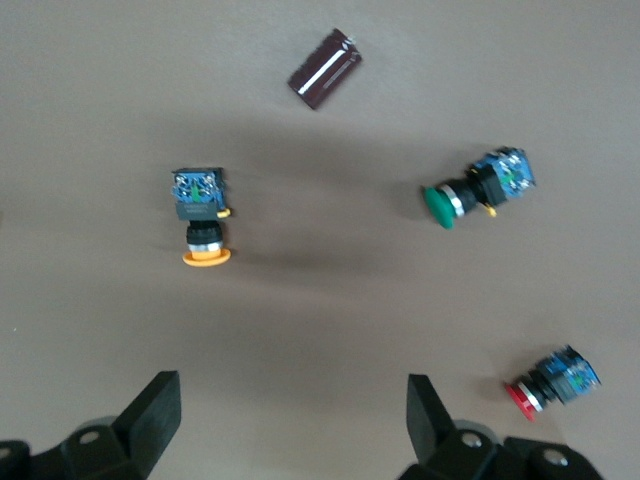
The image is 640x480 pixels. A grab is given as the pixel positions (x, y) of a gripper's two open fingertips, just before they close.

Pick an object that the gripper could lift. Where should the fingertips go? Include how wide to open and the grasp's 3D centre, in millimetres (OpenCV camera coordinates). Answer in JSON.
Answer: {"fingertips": [[300, 45], [347, 96]], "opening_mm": 50, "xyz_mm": [2, -128, 292]}

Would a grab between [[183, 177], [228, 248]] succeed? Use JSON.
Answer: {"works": false, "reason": "too_narrow"}

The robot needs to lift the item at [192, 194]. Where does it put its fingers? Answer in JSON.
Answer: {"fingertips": [[165, 204], [247, 222]]}

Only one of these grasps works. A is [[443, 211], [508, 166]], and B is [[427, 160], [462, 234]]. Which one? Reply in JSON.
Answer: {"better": "B", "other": "too_narrow"}

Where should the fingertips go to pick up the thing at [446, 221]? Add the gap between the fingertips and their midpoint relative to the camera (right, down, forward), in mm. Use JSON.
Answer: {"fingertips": [[461, 155], [487, 221]], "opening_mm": 63, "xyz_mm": [128, -44, 323]}

